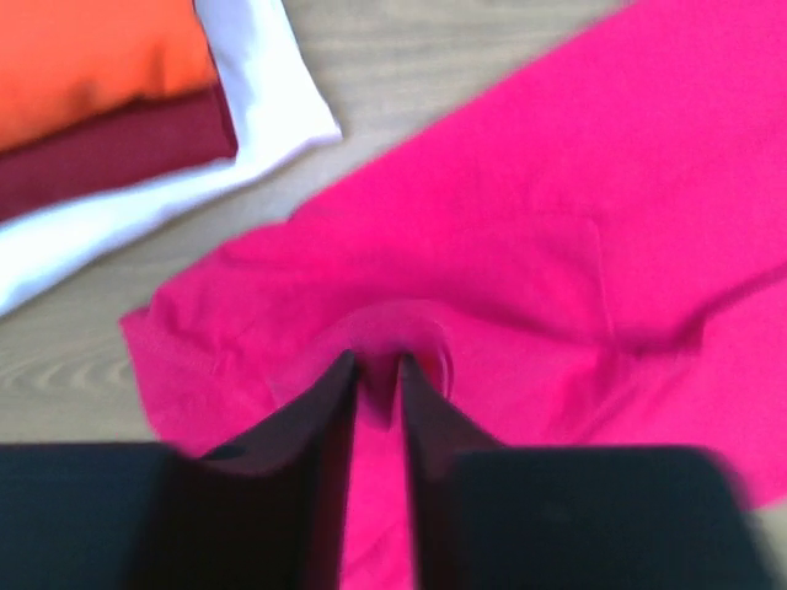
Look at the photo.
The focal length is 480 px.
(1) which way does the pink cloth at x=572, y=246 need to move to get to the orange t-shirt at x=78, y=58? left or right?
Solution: left
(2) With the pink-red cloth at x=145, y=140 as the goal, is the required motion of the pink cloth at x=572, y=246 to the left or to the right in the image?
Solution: left
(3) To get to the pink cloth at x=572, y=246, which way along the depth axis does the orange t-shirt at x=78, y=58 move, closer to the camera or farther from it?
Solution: farther
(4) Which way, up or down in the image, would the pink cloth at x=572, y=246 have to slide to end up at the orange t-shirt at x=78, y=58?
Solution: up
